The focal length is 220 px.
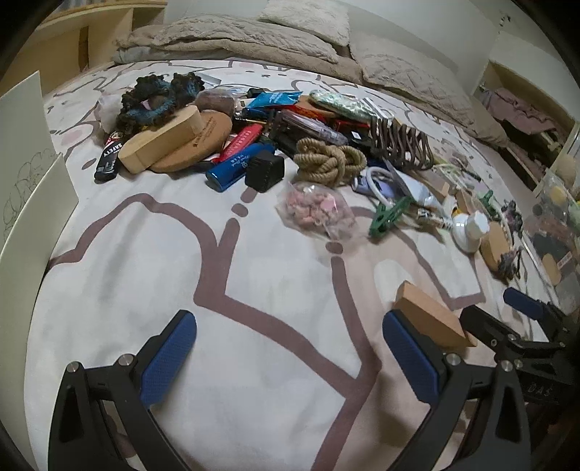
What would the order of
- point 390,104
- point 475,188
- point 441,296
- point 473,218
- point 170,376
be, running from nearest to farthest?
point 170,376
point 441,296
point 473,218
point 475,188
point 390,104

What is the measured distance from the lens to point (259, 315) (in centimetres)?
11.9

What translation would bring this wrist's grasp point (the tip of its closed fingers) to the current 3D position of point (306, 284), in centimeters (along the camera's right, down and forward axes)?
(1.2, -1.2, 0.8)

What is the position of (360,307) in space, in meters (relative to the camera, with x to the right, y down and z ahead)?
(0.047, 0.038, 0.135)

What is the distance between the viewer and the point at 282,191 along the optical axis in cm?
18.8

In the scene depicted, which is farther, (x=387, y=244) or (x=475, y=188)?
(x=475, y=188)

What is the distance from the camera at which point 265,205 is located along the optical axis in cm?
17.3

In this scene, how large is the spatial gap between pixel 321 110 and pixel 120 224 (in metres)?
0.277

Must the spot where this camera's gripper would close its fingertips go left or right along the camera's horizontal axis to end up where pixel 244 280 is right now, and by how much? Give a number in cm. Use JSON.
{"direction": "left", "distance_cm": 2.6}

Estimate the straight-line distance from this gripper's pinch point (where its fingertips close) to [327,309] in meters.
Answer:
0.025

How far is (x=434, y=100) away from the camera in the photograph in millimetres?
641

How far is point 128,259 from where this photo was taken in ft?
0.381

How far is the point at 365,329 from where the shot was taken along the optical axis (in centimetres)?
12.6

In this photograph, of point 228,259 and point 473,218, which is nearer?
point 228,259

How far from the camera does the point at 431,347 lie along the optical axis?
0.229 feet

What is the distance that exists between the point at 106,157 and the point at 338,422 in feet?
0.923

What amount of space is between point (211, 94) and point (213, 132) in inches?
2.96

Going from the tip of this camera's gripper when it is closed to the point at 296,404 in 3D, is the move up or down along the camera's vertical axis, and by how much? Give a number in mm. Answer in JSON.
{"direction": "down", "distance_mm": 43}

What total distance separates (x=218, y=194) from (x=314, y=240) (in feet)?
0.279

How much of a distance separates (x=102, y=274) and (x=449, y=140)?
0.831 meters

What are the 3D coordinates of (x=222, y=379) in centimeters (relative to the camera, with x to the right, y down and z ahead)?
(-3.2, 6.5, 9.4)

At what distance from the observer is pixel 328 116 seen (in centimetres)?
26.4

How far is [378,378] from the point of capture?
10.6cm

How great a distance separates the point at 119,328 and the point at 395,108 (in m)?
0.760

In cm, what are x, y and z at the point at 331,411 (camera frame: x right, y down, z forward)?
(2.3, 8.5, 9.1)

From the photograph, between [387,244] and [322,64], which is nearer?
[387,244]

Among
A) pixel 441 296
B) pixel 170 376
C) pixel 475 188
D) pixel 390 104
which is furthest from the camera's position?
pixel 390 104
